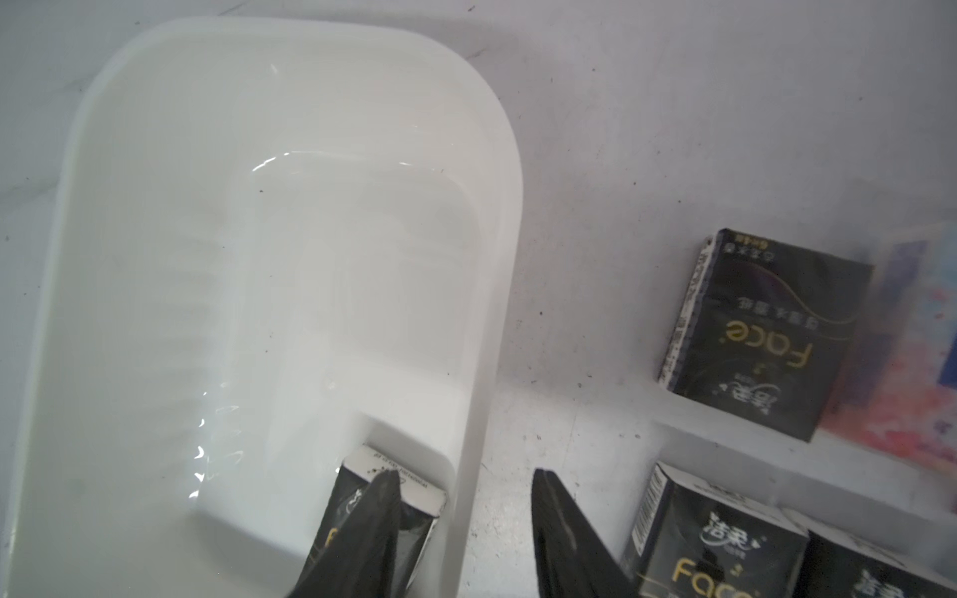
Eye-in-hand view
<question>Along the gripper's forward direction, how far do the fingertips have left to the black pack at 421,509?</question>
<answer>2.6 cm</answer>
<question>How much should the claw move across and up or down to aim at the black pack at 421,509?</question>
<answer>left by 2.0 cm and down by 4.8 cm</answer>
